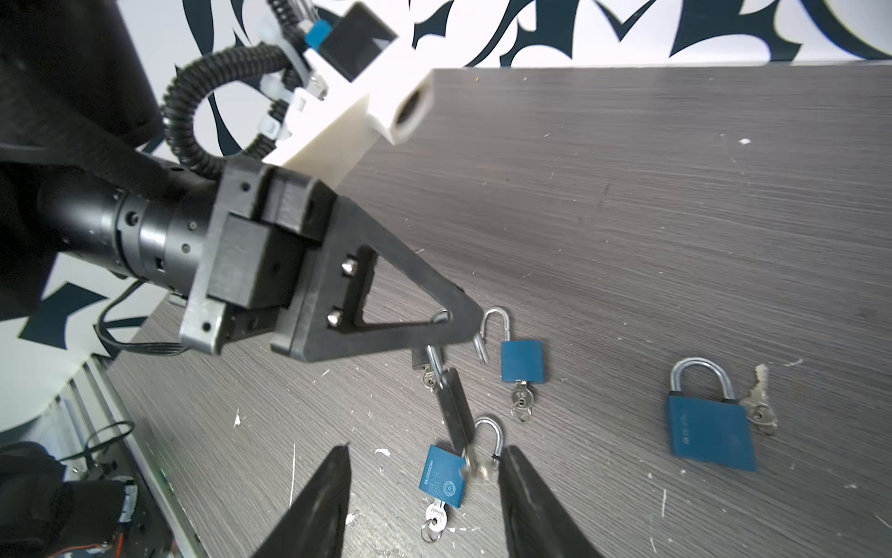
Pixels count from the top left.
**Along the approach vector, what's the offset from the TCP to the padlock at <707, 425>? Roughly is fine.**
0.09 m

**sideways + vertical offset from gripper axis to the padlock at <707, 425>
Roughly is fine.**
right 0.20 m / down 0.10 m

